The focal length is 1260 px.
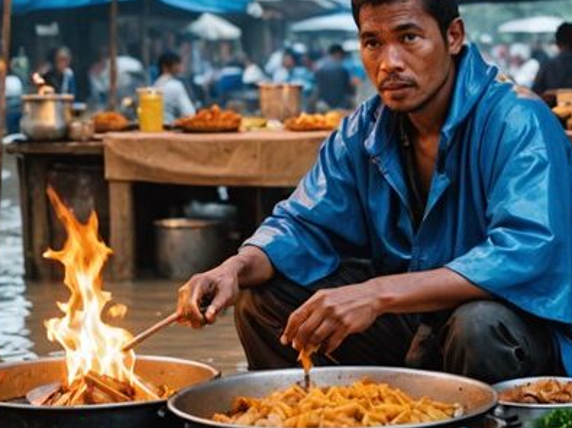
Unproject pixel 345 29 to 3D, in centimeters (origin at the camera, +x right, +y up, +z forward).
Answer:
(153, 476, 3249)

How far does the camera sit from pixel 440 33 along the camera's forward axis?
379cm

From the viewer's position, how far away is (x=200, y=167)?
777cm

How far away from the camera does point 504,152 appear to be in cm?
372

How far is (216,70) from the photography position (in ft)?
97.3

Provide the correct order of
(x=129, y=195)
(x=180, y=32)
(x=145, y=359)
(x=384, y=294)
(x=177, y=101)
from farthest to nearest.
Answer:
(x=180, y=32), (x=177, y=101), (x=129, y=195), (x=145, y=359), (x=384, y=294)

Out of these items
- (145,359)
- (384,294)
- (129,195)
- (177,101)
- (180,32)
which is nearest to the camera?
(384,294)

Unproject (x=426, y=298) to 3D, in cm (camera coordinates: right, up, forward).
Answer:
(39, -24, 353)

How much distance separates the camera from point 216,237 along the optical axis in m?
8.12

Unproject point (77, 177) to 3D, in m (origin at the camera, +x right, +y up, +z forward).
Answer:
(-1.35, 0.24, 8.23)

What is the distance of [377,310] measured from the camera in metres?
3.43

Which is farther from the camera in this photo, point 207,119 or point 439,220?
point 207,119

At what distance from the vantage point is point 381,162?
3976 millimetres

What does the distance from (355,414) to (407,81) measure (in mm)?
1042

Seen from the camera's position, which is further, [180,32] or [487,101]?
[180,32]

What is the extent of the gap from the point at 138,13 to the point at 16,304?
19632 mm

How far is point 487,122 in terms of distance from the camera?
3.79m

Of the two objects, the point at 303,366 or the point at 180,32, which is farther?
the point at 180,32

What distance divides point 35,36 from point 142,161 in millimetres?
18418

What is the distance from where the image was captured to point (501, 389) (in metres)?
3.67

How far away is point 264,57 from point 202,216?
24.6 metres

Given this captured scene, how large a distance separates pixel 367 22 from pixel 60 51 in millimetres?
16688

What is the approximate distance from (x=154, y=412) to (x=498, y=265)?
1.04 meters
